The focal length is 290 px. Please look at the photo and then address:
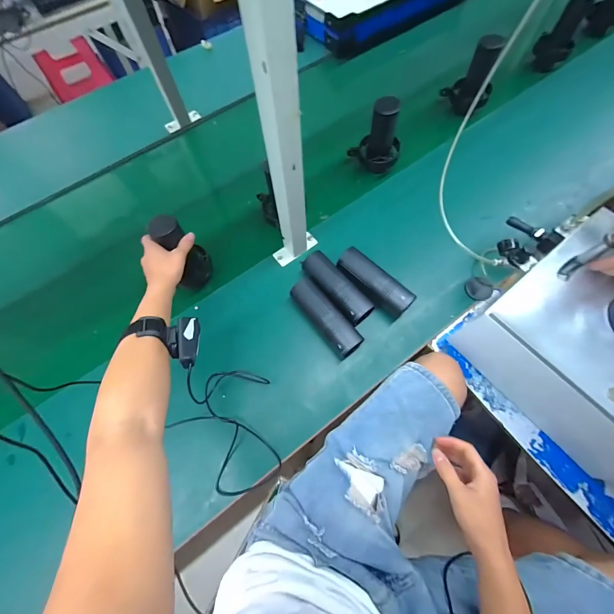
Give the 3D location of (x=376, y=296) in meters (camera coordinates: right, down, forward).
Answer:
(0.131, -0.023, 0.564)

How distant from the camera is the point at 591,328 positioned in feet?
1.43

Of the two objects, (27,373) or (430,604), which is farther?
(27,373)

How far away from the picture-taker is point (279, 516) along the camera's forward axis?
441mm

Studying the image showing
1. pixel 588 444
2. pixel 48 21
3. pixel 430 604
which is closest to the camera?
pixel 430 604

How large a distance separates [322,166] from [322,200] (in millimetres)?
111

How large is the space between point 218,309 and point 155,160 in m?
1.41

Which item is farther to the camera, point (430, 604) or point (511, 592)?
point (430, 604)

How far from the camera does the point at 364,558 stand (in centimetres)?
39.8

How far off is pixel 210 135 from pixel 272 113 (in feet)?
2.13

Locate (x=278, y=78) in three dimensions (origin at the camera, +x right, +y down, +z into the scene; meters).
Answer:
(-0.032, -0.246, 0.304)

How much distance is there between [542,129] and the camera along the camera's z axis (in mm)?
832

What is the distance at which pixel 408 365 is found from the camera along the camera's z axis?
1.681 ft

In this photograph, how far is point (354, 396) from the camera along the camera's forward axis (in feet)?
1.76

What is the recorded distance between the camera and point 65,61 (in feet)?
6.00

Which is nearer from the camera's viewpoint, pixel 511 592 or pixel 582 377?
pixel 511 592

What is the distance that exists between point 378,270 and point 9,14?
5.675 feet

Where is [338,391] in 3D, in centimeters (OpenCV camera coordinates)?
(5.6, 15.2, 54.3)

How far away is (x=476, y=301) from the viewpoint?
60.9 cm

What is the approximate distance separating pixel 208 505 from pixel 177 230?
471mm

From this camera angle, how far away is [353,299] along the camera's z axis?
1.845 feet

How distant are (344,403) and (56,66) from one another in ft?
9.15

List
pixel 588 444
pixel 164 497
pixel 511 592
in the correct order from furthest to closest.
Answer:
pixel 588 444
pixel 511 592
pixel 164 497
